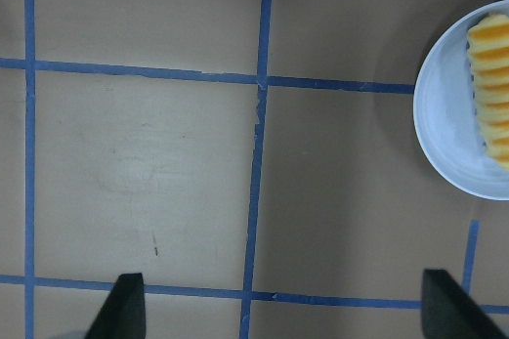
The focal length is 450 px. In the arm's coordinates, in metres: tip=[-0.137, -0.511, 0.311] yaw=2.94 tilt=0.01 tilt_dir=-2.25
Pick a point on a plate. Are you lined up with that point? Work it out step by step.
Plate: at (445, 120)
Spot straight below the gripper: (257, 141)
Gap right in the image ≈ 0.196 m
Gap up in the image ≈ 0.018 m
Image right, in the arm's axes = (cos(yaw), sin(yaw)) = (cos(2.94), sin(2.94)) = (-0.980, 0.200)
Image up, in the arm's axes = (-sin(yaw), cos(yaw)) = (-0.200, -0.980)
Move = gap right × image right + gap up × image up = 0.196 × (-0.980, 0.200) + 0.018 × (-0.200, -0.980) = (-0.196, 0.022) m
New position = tip + move = (-0.137, -0.511) + (-0.196, 0.022) = (-0.333, -0.489) m
Length of the move = √((-0.196)² + 0.022²) = 0.197 m
Lined up (within 0.02 m)? 0.197 ≥ 0.02, so no
